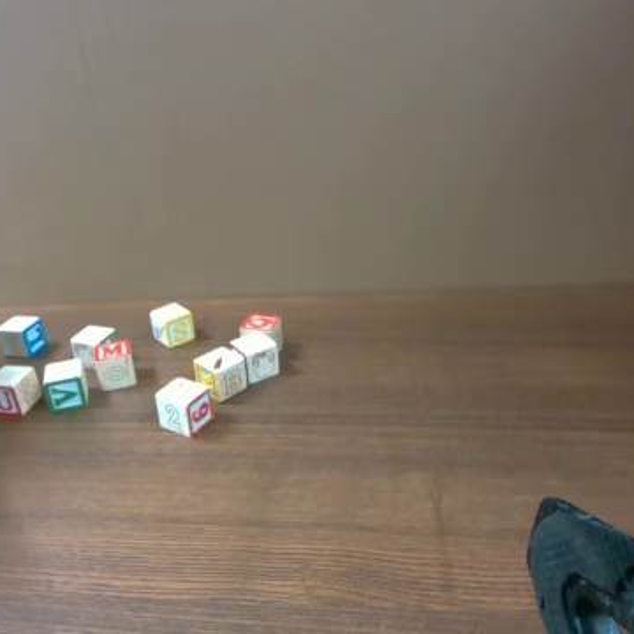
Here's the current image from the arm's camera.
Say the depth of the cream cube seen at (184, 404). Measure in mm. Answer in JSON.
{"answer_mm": 411}
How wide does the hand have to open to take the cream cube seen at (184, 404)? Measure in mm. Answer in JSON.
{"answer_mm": 46}
